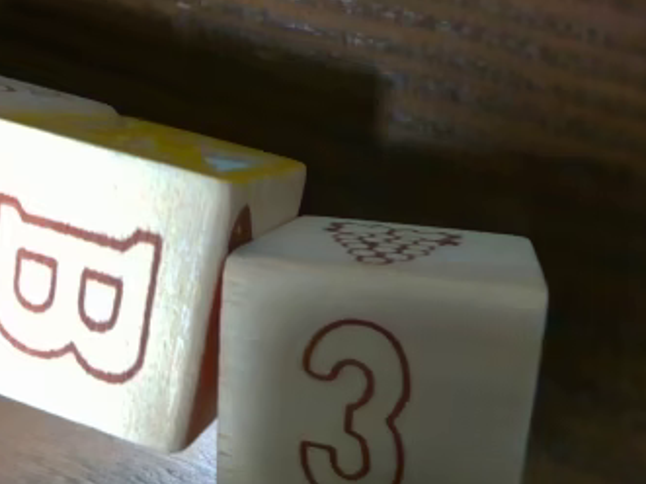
The camera sees the point at <404, 57> at a depth of 0.08 meters.
The distance from the camera to the point at <211, 346> is 0.07 meters.
The estimated distance from the point at <10, 242> to the point at <313, 248> is 0.03 meters.
